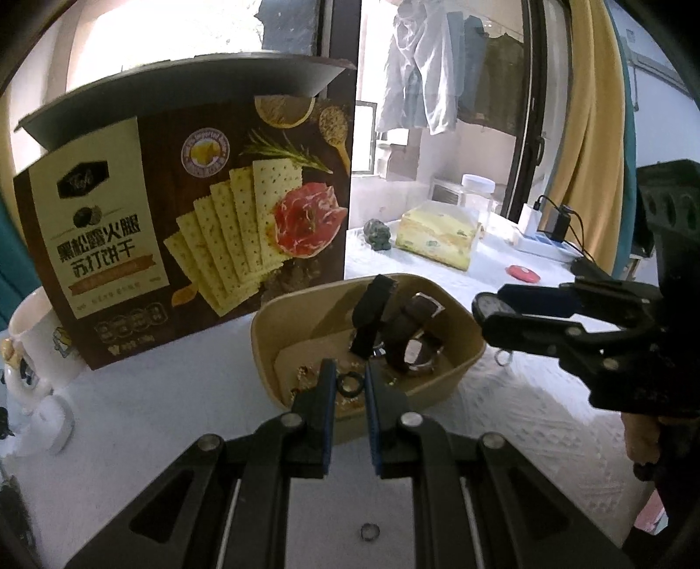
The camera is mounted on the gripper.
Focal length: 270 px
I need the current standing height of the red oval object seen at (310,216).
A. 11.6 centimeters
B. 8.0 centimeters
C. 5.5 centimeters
A
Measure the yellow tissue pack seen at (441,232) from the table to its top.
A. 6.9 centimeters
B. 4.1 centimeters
A
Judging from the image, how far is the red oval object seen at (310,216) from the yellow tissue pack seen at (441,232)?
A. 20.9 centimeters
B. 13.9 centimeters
A
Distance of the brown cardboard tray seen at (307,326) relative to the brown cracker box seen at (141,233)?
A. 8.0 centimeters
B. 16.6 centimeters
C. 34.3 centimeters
B
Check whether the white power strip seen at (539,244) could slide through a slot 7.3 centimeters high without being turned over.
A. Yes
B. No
A
